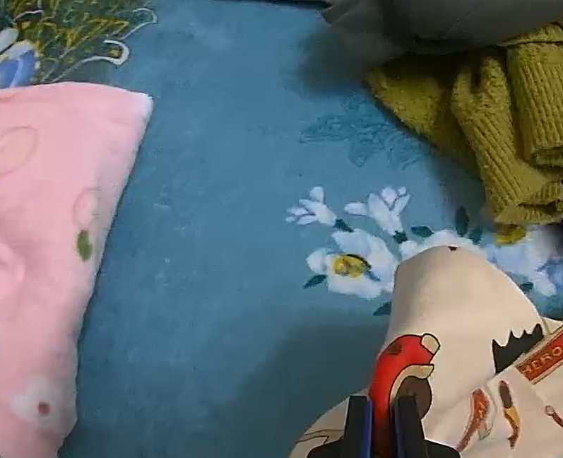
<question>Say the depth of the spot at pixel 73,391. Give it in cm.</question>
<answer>Estimated at 26 centimetres.</answer>
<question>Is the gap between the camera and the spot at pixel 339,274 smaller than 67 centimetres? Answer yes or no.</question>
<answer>Yes.</answer>
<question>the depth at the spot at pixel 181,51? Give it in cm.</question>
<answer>It's roughly 34 centimetres from the lens.</answer>
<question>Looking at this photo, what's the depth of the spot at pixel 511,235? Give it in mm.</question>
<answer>Close to 311 millimetres.</answer>
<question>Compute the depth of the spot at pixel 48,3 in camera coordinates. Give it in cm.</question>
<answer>35 centimetres from the camera.</answer>
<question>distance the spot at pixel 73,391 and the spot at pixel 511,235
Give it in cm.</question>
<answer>I get 34 centimetres.</answer>
